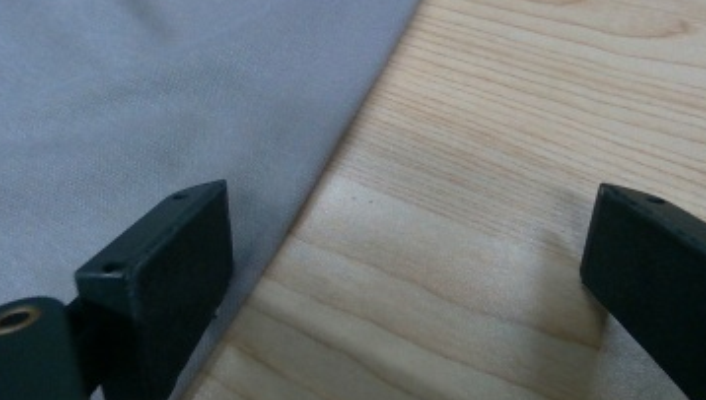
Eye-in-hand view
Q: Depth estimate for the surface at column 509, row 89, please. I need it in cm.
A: Its depth is about 12.4 centimetres.
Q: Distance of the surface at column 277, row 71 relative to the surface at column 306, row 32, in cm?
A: 1.8 centimetres or so.
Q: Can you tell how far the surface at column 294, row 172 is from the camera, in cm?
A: It's about 11.5 centimetres away.
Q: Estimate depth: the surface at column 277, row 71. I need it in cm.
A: Approximately 12.9 centimetres.
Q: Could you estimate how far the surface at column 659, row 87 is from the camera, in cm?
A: It's roughly 12.3 centimetres from the lens.
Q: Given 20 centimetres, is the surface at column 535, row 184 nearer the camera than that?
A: yes
